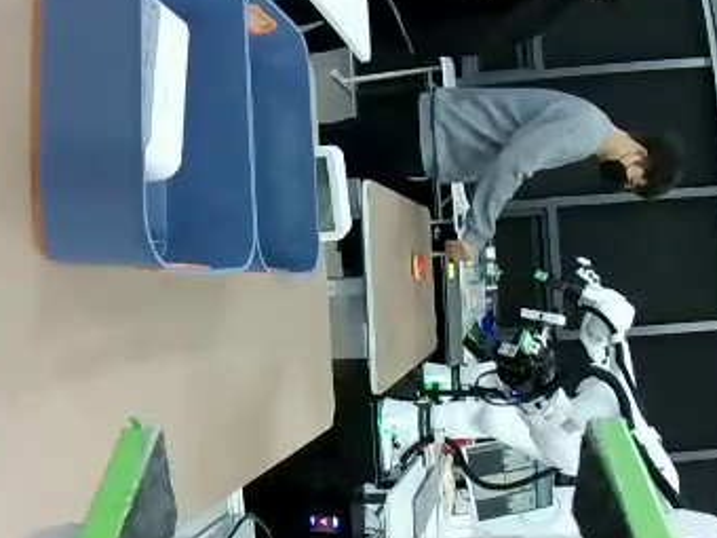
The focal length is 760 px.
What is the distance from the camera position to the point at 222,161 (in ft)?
2.186

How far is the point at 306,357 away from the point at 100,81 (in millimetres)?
660

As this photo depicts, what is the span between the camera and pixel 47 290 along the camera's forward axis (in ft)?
1.679

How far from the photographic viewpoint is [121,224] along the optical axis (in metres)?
0.474

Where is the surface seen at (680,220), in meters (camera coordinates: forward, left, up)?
(4.053, -1.815, 0.260)

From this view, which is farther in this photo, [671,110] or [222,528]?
[671,110]

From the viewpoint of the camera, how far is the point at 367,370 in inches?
85.04

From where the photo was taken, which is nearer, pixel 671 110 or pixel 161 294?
pixel 161 294

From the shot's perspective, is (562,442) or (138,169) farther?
(562,442)

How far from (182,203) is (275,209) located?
0.636 ft

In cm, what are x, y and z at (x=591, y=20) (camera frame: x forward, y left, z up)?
(415.5, -136.6, 143.7)

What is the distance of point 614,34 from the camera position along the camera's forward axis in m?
4.119

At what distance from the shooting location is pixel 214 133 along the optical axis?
668 mm

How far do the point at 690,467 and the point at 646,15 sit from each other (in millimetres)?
2611

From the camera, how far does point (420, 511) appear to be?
2.428 metres

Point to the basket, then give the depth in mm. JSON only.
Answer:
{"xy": [102, 119], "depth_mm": 477}

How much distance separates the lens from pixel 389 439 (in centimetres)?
213.0

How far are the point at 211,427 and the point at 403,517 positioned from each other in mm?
1628
